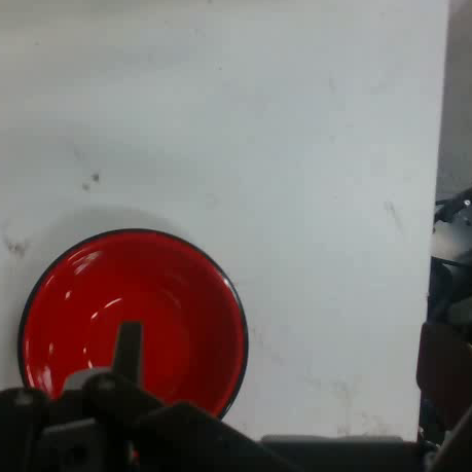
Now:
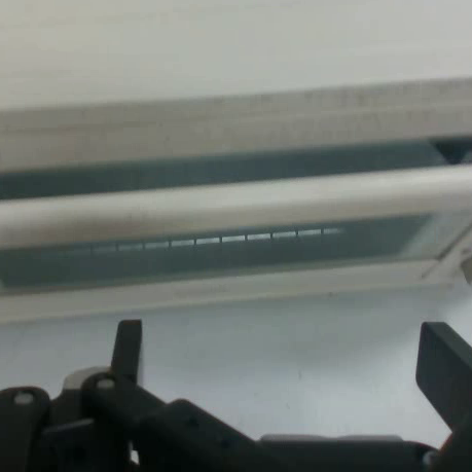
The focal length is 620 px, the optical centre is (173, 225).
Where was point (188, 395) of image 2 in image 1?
[98, 25]
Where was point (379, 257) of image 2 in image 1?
out of view
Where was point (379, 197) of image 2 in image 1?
out of view
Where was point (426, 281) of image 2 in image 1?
out of view
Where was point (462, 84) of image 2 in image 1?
out of view
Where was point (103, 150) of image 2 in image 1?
out of view
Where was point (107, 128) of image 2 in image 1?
out of view
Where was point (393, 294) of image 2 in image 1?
out of view
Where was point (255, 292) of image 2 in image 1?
out of view
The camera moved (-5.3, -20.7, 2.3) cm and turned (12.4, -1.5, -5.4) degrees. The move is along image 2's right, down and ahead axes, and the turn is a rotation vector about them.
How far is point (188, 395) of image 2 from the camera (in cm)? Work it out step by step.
Same point in image 1: (98, 25)
Lens distortion: small
Without the rotation = (98, 25) rotated by (-12.4, 1.5, 5.4) degrees = (130, 161)
Parallax in y = 161 − 395 = -234 px
Pixels from centre = 161 − 225 = -64 px
Depth = (focal length × move down − pixels from centre × move ahead) / parallax = (620 × (-20.7) − (-64) × 2.3) / (-234) = (-12834 − (-147.2)) / (-234) = -12686.8 / (-234) = 54.2 cm
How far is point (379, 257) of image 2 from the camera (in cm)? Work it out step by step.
Same point in image 1: out of view, so can't triangulate
Estimated depth ≈ 52.8 cm
